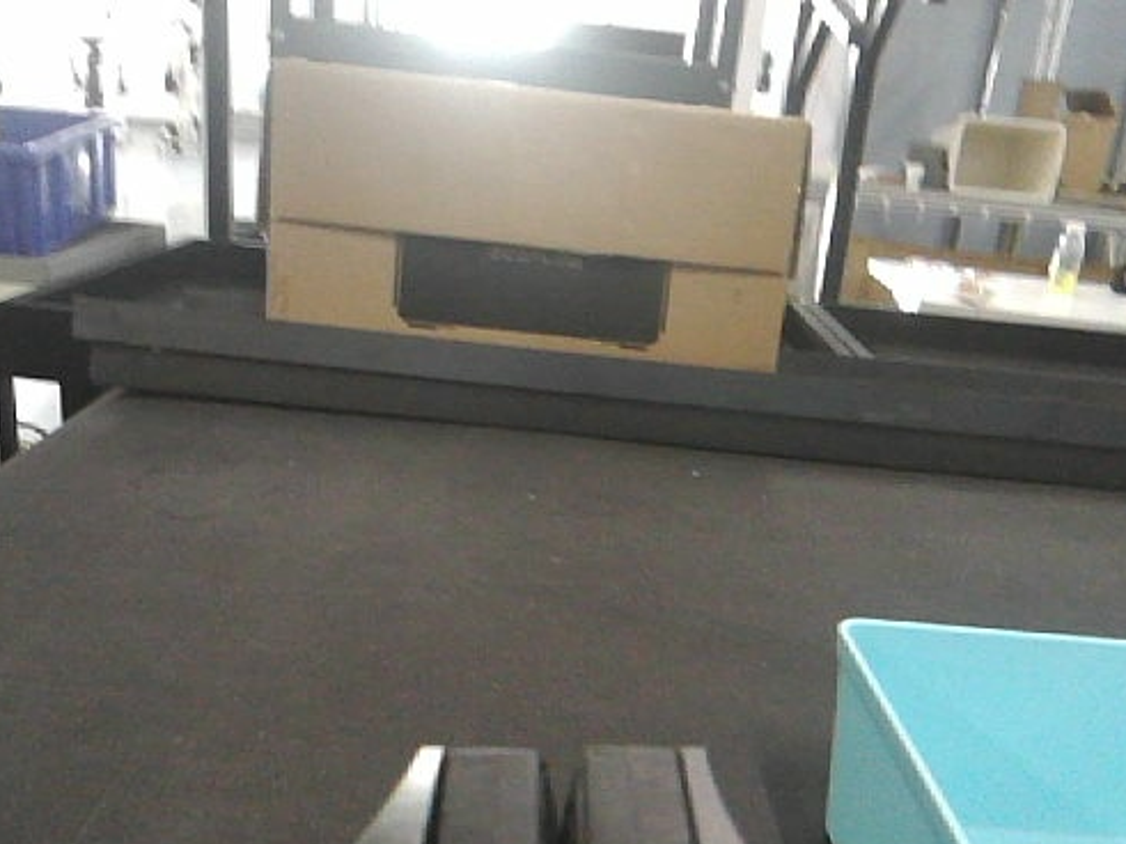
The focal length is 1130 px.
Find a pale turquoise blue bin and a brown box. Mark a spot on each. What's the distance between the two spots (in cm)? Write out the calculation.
Pale turquoise blue bin: pixel (1065, 813), depth ≈ 53.3 cm
Brown box: pixel (613, 228), depth ≈ 98.9 cm
Gap across the image ≈ 42.5 cm
Depth gap = 98.9 - 53.3 = 45.6 cm
Straight-line distance = √(gap across the image² + depth gap²) = √(42.5² + 45.6²) = 62.3 cm
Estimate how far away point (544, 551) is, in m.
0.786
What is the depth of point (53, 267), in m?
1.559
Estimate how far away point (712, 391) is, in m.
1.007
